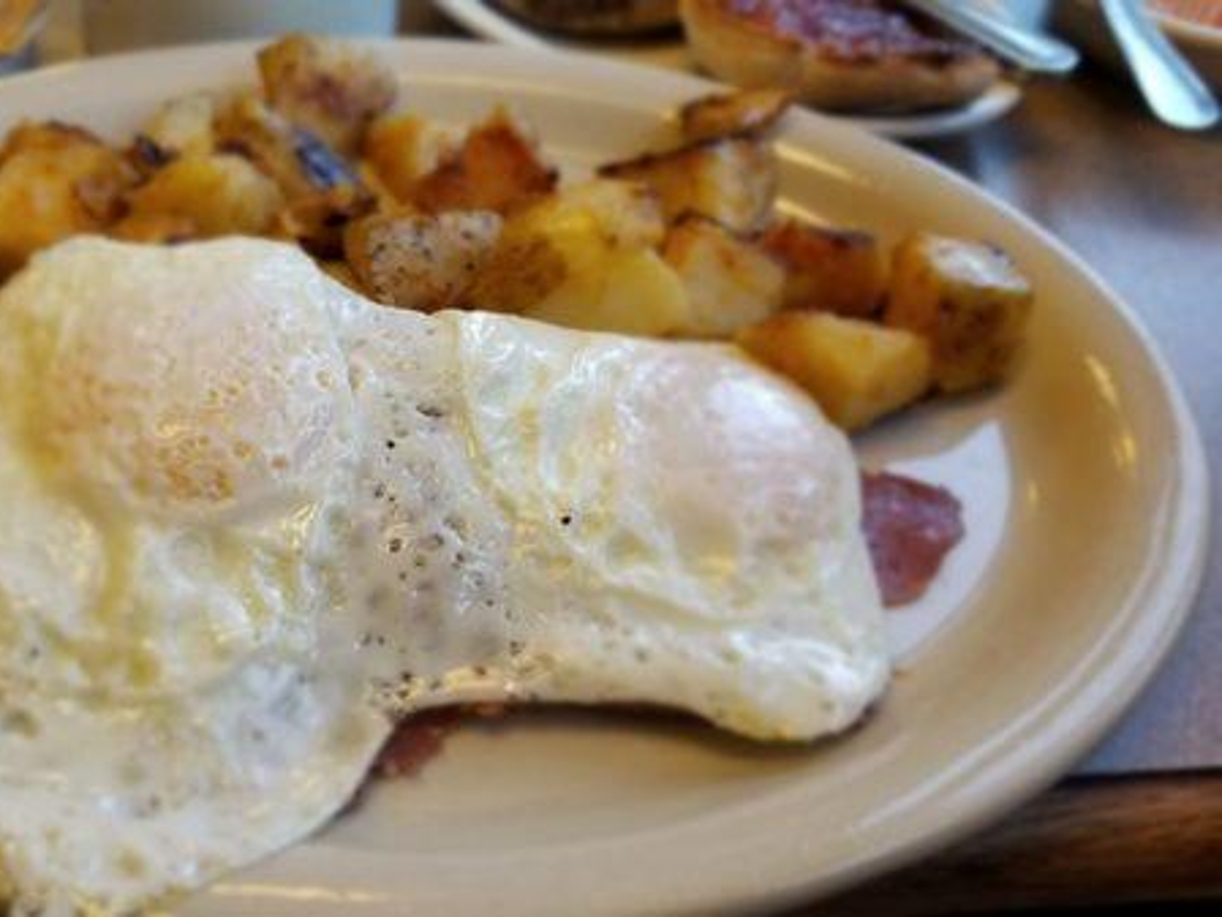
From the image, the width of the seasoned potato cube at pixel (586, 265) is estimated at 0.030 m.
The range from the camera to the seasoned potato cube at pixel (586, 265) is 0.353 m.
